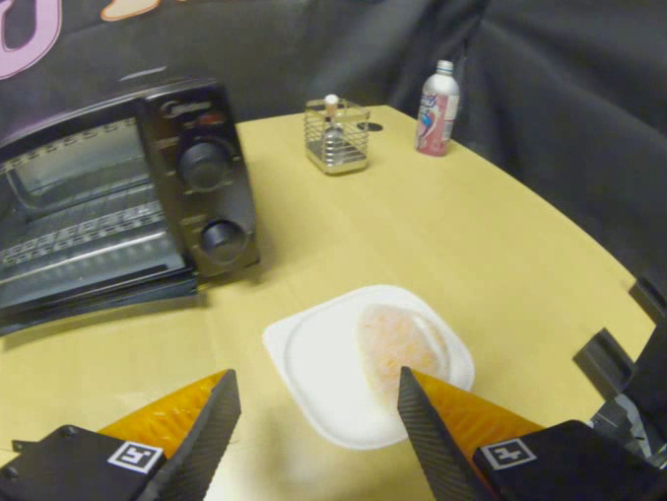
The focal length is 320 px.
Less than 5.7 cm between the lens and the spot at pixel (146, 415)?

No

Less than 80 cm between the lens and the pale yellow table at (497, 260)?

Yes

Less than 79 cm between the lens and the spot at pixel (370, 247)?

Yes

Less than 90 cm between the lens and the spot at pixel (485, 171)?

Yes

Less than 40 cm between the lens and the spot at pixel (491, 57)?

No

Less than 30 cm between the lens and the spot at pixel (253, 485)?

Yes

